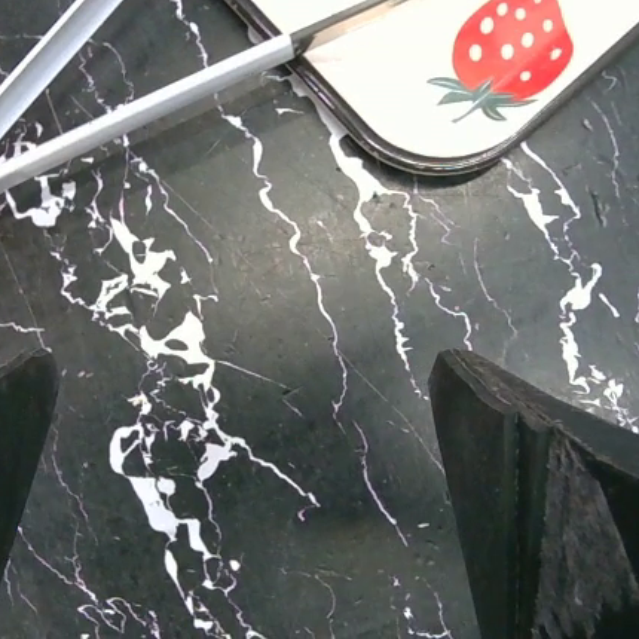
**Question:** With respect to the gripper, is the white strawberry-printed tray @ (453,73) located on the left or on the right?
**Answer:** Right

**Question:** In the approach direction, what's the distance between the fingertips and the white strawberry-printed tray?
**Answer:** 0.152m

